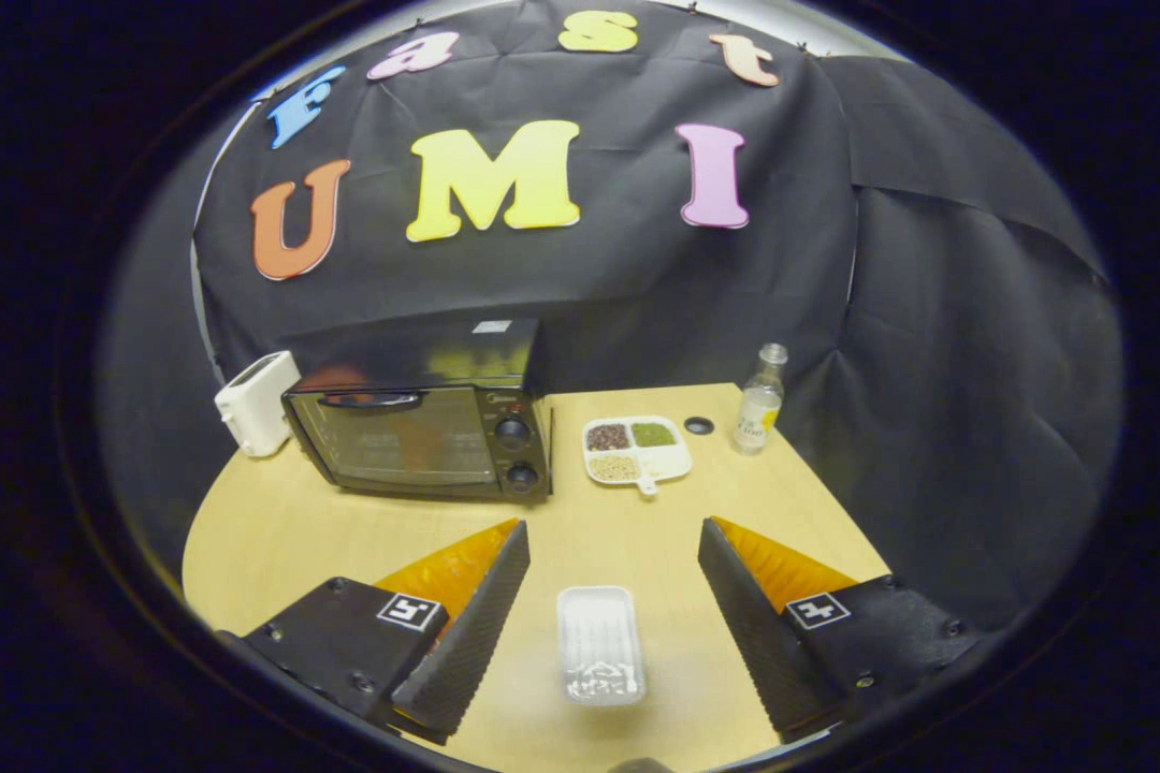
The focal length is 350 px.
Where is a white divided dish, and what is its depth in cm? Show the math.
Position in the image: (662, 463)
Endpoints: (583, 455), (690, 455)
Apparent size = 690 - 583 = 107 px
Actual size ~ 16.1 cm
Depth = focal length * actual size / apparent size = 350 * 16.1 / 107 = 52.7 cm
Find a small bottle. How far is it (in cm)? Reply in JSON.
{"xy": [762, 398], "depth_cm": 46.4}
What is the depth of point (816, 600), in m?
0.065
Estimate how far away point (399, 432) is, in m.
0.343
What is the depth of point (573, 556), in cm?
35.1
